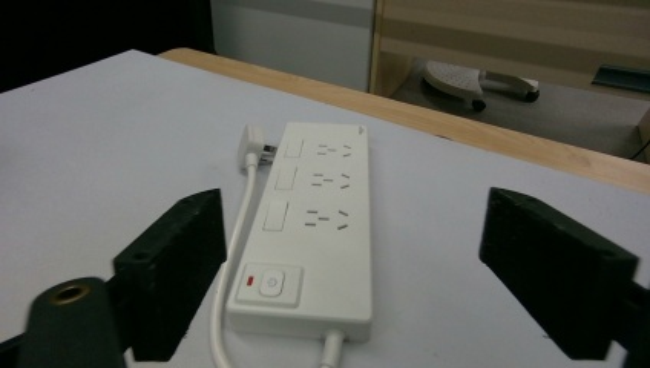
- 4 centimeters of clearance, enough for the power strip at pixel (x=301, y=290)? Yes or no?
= no
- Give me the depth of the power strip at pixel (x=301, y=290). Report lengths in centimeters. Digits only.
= 20.1
